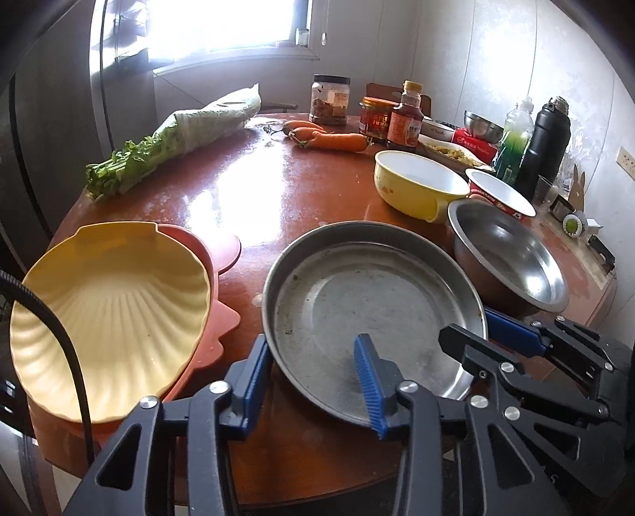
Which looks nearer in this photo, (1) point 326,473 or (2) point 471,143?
(1) point 326,473

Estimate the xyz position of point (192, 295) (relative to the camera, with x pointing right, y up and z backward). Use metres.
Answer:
(-0.074, -0.011, -0.135)

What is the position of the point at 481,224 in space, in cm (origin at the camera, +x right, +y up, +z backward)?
(17.0, 5.4, -20.2)

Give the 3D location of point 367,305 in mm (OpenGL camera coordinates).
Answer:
(33, -18, -153)

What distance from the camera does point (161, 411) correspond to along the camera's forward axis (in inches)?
2.45

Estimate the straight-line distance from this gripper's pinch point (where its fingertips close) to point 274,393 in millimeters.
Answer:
36

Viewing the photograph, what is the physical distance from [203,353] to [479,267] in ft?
0.57

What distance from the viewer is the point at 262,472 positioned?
8.7 cm

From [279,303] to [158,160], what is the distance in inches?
12.21

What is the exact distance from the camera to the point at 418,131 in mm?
373

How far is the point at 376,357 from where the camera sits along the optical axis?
0.10m

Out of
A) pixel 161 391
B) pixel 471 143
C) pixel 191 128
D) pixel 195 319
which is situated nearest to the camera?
pixel 161 391

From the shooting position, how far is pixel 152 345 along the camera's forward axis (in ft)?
0.37

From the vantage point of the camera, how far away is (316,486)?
8.4 centimetres

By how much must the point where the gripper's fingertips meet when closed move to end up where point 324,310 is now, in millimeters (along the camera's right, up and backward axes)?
(6, 15, -19)

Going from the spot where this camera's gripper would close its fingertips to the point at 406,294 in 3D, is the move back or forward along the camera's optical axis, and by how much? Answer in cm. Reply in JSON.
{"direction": "forward", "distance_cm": 2.9}

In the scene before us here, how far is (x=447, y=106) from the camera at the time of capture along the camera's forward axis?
940mm

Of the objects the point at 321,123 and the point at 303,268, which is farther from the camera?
the point at 321,123

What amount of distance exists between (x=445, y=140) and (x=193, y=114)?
0.57m

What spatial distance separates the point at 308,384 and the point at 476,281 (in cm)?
13.4

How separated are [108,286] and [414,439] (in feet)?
0.63

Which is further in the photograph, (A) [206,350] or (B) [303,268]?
(B) [303,268]

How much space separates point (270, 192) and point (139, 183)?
0.713 ft

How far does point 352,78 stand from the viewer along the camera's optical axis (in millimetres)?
1073

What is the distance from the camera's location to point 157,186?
0.871ft

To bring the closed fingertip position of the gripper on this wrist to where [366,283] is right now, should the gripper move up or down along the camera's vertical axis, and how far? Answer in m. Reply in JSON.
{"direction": "up", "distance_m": 0.030}

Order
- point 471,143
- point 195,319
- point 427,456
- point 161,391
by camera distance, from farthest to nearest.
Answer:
point 471,143
point 195,319
point 161,391
point 427,456
